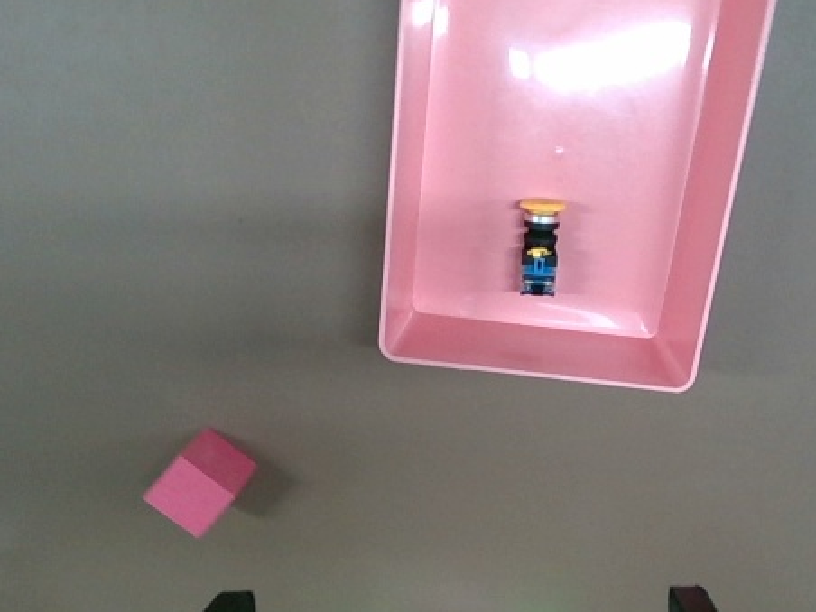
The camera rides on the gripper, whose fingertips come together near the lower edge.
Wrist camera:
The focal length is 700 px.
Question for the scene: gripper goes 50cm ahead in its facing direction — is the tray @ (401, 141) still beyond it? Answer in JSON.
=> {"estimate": false}
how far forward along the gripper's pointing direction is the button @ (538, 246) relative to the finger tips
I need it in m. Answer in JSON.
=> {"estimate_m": 0.408}
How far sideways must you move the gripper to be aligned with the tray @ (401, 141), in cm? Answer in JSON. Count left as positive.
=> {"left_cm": 6.4}
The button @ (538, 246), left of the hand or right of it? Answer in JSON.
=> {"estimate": "right"}
